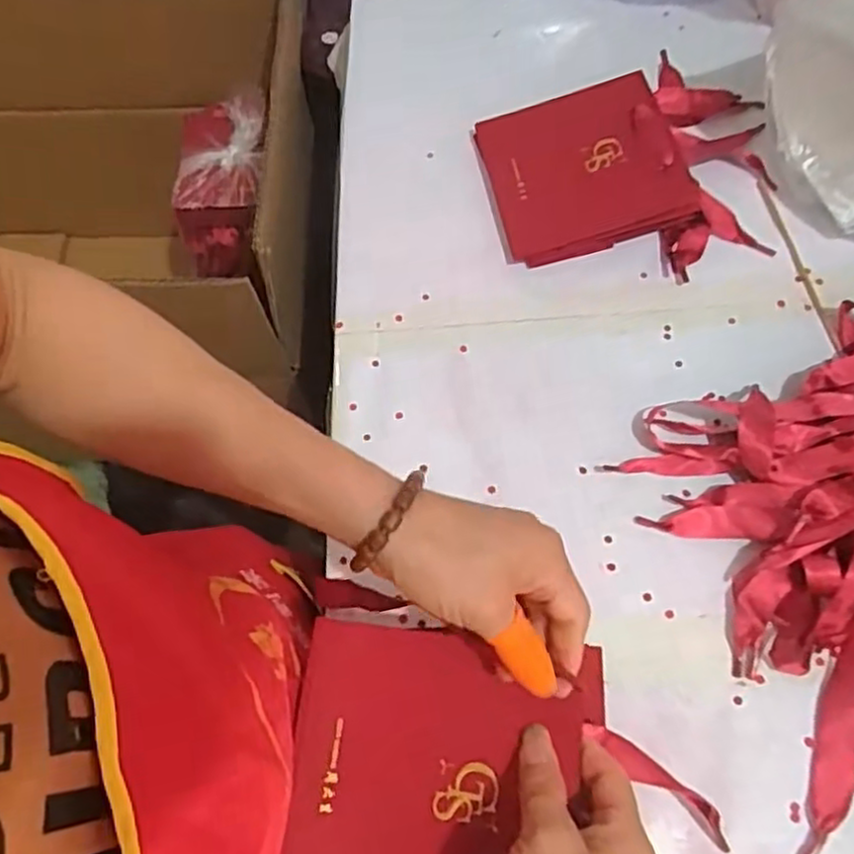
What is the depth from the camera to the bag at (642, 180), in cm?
55.2
